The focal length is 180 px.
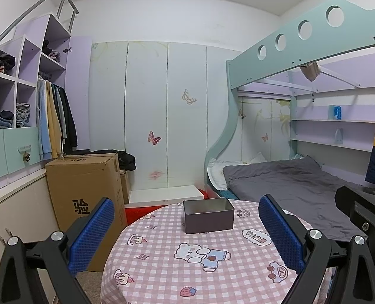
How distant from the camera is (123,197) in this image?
134.5cm

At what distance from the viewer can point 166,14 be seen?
1.528m

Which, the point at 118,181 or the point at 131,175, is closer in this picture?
the point at 118,181

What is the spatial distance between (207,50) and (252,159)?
126.2 centimetres

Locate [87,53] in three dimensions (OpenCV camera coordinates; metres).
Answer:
(-0.945, -0.920, 1.353)

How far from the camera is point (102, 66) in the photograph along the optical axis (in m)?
1.459

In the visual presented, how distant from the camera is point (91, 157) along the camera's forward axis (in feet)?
3.467

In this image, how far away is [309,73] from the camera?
844 millimetres

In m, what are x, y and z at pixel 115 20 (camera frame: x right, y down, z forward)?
(-0.749, -1.346, 1.412)

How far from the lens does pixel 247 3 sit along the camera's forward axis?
1.671 metres

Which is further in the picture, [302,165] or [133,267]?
[302,165]

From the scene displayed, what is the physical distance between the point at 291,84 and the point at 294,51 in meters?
0.751

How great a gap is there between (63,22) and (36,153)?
4.927 feet

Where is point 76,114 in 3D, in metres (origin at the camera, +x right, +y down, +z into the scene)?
(-0.996, -0.334, 1.394)

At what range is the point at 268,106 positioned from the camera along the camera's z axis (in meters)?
1.886

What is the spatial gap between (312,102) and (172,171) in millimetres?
1734

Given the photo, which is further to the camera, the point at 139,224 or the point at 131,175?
the point at 131,175

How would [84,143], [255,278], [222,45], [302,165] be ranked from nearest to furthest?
[255,278] < [84,143] < [302,165] < [222,45]

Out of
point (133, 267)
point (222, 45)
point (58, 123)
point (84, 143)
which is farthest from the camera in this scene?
point (222, 45)

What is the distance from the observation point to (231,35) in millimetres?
1718

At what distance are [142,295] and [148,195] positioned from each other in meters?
1.339

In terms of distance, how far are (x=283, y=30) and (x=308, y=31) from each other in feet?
2.774

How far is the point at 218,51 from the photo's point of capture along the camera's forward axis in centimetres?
169.2
